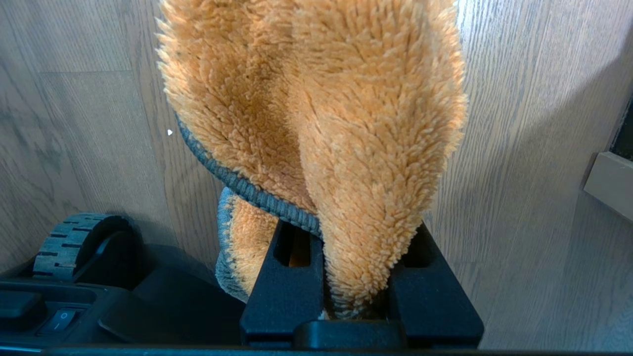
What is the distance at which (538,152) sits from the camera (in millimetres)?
425

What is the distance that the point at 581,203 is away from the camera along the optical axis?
46.4 centimetres

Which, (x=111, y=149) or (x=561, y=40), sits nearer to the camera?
(x=561, y=40)

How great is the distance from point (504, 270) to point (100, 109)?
65.2 centimetres

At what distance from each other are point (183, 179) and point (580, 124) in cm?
54.8

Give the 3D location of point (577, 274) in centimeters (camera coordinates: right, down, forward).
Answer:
(43.8, 15.9, 52.4)

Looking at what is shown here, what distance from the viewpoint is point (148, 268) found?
54.1cm

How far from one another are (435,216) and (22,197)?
634 millimetres

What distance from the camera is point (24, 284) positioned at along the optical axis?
0.337 meters

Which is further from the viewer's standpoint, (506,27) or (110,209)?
(110,209)

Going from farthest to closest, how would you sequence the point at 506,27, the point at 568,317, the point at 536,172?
the point at 568,317 > the point at 536,172 > the point at 506,27

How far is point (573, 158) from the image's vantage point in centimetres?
43.1

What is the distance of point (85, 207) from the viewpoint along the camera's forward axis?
1.622 ft

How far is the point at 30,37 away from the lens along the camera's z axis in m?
0.390

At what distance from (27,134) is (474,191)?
0.638 metres

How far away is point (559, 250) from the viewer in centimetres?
50.0

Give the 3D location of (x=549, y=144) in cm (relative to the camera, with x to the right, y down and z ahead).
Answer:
(31.3, -4.7, 42.1)

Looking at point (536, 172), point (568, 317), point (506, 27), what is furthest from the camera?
point (568, 317)

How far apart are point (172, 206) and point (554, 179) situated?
56.0cm

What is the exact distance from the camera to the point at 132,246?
0.501 metres

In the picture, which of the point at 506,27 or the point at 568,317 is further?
the point at 568,317

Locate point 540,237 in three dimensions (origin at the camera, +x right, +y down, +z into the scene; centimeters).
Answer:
(34.9, 9.0, 48.8)

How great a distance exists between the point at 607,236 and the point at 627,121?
0.633ft
